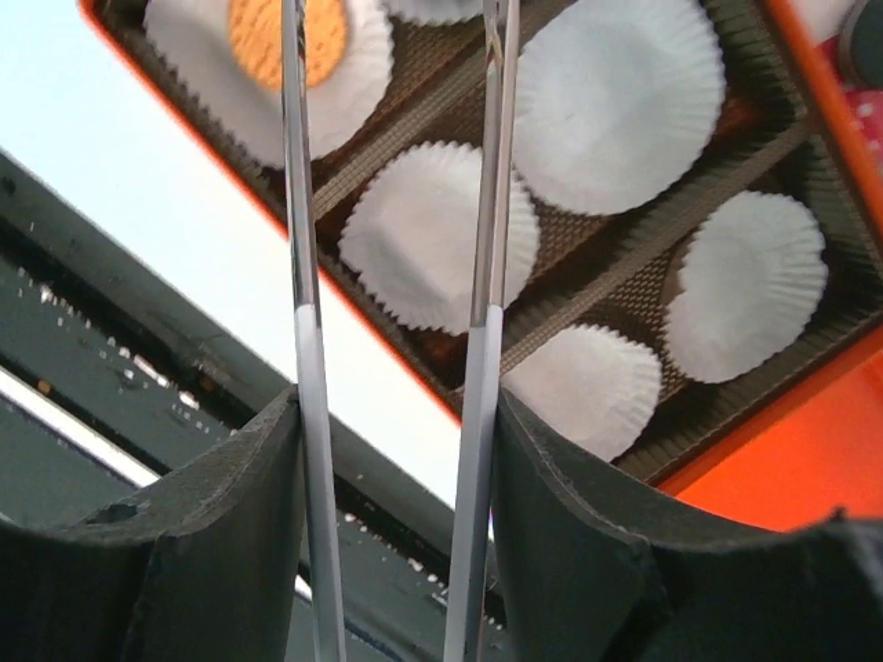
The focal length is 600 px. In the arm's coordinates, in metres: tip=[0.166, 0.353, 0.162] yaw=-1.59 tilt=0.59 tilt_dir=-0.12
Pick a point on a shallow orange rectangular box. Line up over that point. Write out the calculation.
Shallow orange rectangular box: at (878, 297)
Spot straight below the gripper: (380, 285)
Error right in the picture ≈ 0.233 m
Error up in the picture ≈ -0.006 m
Picture right, in the arm's axes = (cos(yaw), sin(yaw)) = (cos(-1.59), sin(-1.59)) = (-0.019, -1.000)
Picture up, in the arm's axes = (-sin(yaw), cos(yaw)) = (1.000, -0.019)
Move = error right × picture right + error up × picture up = 0.233 × (-0.019, -1.000) + (-0.006) × (1.000, -0.019) = (-0.010, -0.233) m
Target = tip + move = (0.166, 0.353) + (-0.010, -0.233) = (0.156, 0.120) m
Length of the move = √((-0.010)² + (-0.233)²) = 0.233 m
Lined up before the move (within 0.02 m)? 0.233 ≥ 0.02, so no
